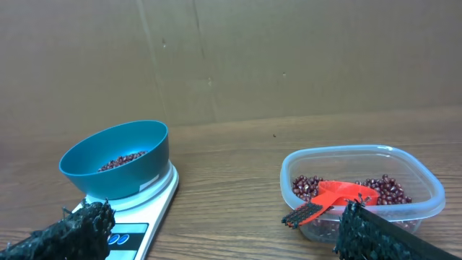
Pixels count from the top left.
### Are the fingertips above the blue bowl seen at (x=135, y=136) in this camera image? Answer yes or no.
no

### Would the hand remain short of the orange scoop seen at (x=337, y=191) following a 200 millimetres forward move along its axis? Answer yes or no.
no

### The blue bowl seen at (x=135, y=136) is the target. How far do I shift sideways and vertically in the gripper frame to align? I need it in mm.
left: 185 millimetres, down: 132 millimetres

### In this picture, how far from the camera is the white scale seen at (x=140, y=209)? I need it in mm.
345 millimetres

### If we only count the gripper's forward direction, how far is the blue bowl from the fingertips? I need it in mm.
334 millimetres

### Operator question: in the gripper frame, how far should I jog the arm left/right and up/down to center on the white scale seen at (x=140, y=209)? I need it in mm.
left: 132 millimetres, down: 180 millimetres

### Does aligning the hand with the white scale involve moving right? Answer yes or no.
no

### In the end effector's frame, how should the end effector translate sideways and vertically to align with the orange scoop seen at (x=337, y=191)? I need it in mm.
right: 124 millimetres, down: 107 millimetres

